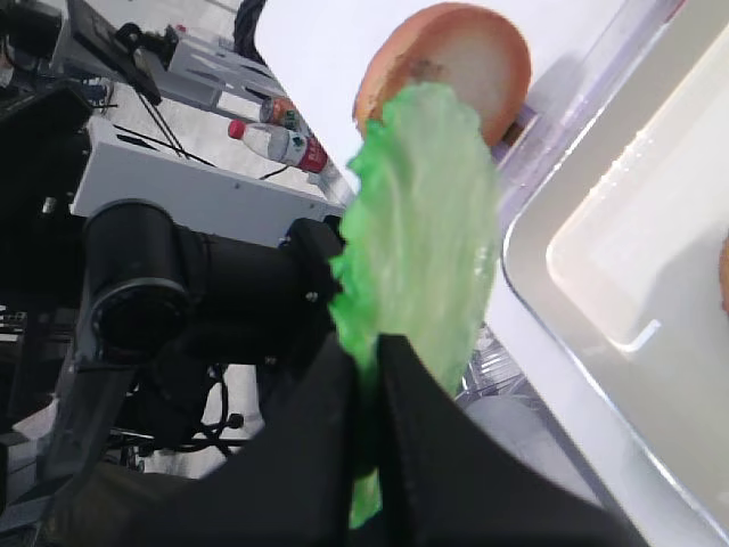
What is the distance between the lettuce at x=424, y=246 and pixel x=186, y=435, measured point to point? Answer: 181.6 cm
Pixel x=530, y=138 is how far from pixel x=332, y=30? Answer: 27.1 cm
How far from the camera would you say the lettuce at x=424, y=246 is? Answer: 12.9 cm
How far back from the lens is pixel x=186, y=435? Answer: 175.4 cm
